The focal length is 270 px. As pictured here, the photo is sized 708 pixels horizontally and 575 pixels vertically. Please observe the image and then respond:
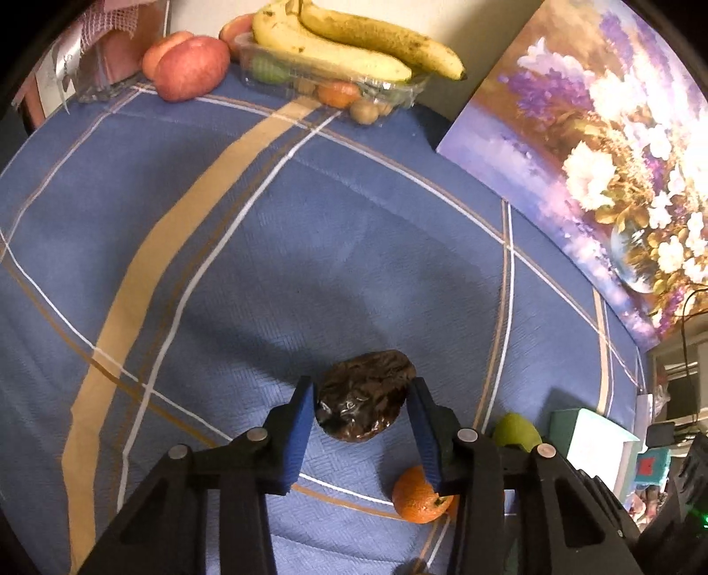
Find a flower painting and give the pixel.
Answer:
(598,155)

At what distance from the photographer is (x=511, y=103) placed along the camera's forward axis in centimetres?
16.1

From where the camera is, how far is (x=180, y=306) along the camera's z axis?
0.121 m

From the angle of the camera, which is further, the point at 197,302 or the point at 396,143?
the point at 396,143

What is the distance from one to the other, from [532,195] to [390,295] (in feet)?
0.691

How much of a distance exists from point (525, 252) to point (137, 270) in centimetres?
31.3

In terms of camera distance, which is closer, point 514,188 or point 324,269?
point 324,269

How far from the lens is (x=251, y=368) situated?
0.127 metres

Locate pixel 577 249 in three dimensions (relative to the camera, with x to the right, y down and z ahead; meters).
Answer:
(0.271, -0.076, 0.248)

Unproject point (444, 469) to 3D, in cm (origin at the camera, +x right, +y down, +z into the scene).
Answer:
(2.4, 4.4, 6.4)

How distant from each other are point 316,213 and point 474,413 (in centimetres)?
16.6

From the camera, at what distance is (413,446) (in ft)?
0.466

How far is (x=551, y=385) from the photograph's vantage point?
0.190 metres

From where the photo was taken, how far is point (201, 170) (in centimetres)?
14.5

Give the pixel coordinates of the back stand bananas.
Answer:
(354, 40)

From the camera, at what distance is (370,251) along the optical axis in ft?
0.545

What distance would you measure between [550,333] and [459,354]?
11.9cm

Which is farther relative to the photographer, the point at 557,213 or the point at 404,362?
the point at 557,213

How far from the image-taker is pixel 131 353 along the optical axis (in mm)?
106

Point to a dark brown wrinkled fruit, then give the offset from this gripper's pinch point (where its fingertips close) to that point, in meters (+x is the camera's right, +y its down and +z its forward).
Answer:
(363, 397), offset (0.003, 0.002, -0.019)

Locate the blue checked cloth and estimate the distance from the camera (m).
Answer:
(264,264), 0.142 m
